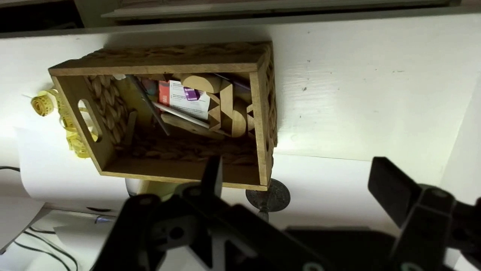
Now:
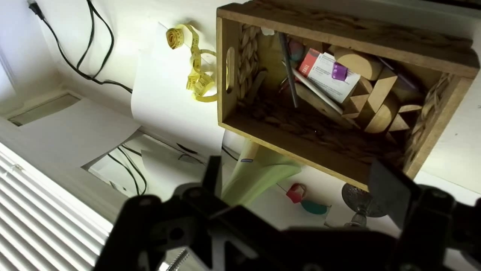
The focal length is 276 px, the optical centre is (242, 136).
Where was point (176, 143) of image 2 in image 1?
[86, 207]
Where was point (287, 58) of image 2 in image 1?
[144, 94]
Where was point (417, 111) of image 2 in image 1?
hidden
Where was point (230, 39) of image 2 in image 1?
[77, 93]
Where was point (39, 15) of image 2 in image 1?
out of view
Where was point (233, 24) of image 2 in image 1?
[75, 78]
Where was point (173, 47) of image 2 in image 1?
[43, 114]
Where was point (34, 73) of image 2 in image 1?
out of view
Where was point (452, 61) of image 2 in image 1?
[238, 62]
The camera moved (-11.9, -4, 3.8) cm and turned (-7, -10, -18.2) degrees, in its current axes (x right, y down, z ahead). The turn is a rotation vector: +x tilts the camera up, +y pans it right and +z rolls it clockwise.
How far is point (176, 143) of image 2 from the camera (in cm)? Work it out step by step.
In image 1: (86, 207)
Lens distortion: small
With the camera's turn undone = (86, 207) rotated by (7, 10, 18.2) degrees = (138, 128)
Shift in x = 138 - 176 = -38 px
Pixels from centre = 138 - 242 = -104 px
Depth = (focal length * move right - pixels from centre * move ahead) / shift = (276 * (-11.9) - (-104) * 3.8) / (-38) = (-3284.4 - (-395.2)) / (-38) = -2889.2 / (-38) = 76.0 cm
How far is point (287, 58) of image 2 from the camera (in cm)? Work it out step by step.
In image 1: (144, 94)
Lens distortion: small
With the camera's turn undone = (144, 94) rotated by (7, 10, 18.2) degrees = (215, 41)
Shift in x = 215 - 287 = -72 px
Pixels from centre = 215 - 242 = -27 px
Depth = (focal length * move right - pixels from centre * move ahead) / shift = (276 * (-11.9) - (-27) * 3.8) / (-72) = (-3284.4 - (-102.6)) / (-72) = -3181.8 / (-72) = 44.2 cm
